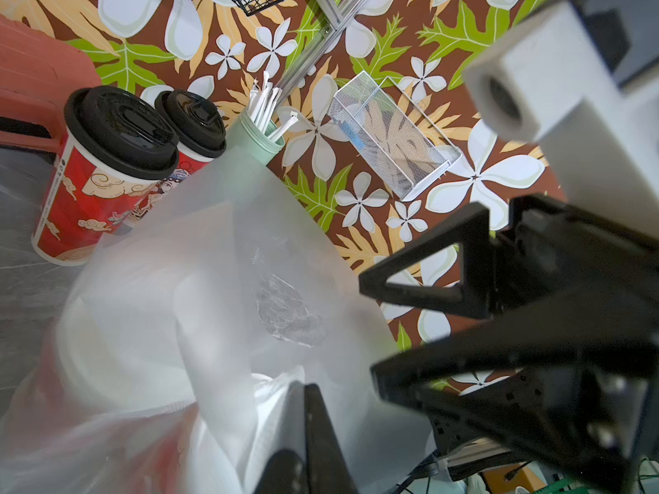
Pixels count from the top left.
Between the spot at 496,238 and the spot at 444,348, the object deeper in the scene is the spot at 496,238.
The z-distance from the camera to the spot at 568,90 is 9.1 cm.
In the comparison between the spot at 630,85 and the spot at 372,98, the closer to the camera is the spot at 630,85.
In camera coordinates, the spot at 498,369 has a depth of 9.7 cm.
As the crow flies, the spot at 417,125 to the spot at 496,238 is 59.6 cm.
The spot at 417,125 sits 68.9 cm from the camera.
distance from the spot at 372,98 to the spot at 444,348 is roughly 73.4 cm
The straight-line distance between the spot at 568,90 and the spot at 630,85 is 1.5 cm.
